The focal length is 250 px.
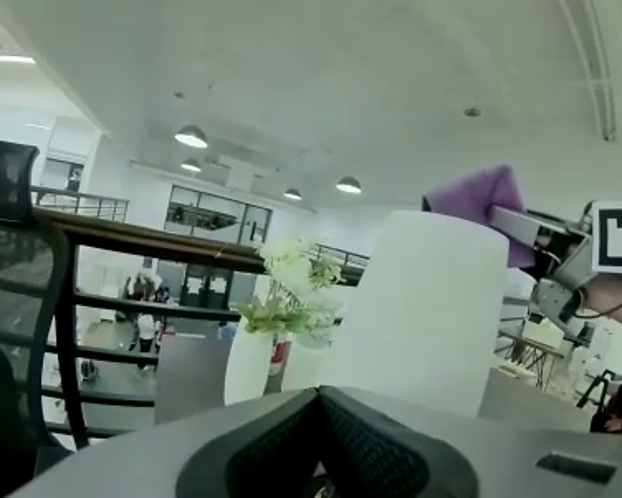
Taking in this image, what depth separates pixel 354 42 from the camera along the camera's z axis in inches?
94.76

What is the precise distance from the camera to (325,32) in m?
2.361

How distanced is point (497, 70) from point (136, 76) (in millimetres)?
4819

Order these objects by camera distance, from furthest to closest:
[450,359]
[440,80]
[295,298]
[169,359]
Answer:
1. [440,80]
2. [169,359]
3. [295,298]
4. [450,359]

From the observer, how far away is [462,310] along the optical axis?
15.9 centimetres

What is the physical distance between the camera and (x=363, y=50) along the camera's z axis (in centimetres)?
250.2

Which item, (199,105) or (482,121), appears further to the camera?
(199,105)

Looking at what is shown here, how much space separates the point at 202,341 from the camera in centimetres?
63.1

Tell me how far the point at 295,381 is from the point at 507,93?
139.36 inches

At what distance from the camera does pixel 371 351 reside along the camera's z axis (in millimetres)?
173

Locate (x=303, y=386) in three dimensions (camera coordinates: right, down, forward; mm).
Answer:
(-17, 281, 469)

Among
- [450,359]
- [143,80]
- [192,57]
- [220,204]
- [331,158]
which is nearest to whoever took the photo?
[450,359]

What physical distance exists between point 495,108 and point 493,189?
3470mm

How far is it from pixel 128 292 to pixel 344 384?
286.89 inches

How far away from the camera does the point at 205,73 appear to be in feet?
10.594

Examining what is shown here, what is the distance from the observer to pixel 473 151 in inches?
133.77

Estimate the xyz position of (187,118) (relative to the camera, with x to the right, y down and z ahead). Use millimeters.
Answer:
(-2501, -2664, 4508)

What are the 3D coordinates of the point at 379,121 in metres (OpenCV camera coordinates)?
(1.090, -2.069, 3.718)

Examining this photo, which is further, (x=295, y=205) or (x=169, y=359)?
(x=295, y=205)

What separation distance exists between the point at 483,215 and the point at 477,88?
3.287 meters

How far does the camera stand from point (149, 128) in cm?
485.5

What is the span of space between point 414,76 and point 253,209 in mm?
5726

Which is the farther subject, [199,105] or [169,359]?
[199,105]
